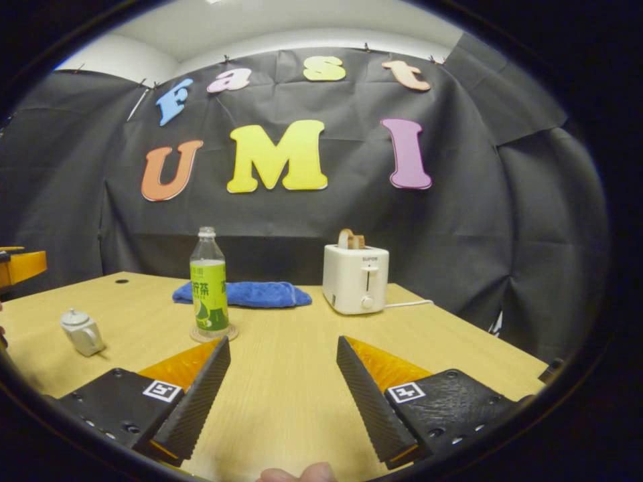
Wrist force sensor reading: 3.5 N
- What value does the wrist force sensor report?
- The wrist force sensor reports 3.5 N.
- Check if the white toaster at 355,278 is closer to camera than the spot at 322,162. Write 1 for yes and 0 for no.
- 1
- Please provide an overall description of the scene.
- A light wooden table stands before black fabric decorated with large colourful letters spelling "Fast UMI". On the table are a white toaster with bread in it, a clear bottle with a green label, a blue cloth and a small white vessel. Two black and orange gripper jaws extend into view from the bottom, and part of a hand is visible between them.
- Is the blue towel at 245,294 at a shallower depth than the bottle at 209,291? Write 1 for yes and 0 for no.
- 0
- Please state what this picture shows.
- The picture shows a wide-angle view past two gripper jaws toward a wooden table holding a toaster, a bottle, a blue cloth and a small white vessel, with colourful letters on a dark backdrop.
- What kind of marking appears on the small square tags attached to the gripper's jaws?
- The tags bear a black-and-white, blocky square marker pattern.
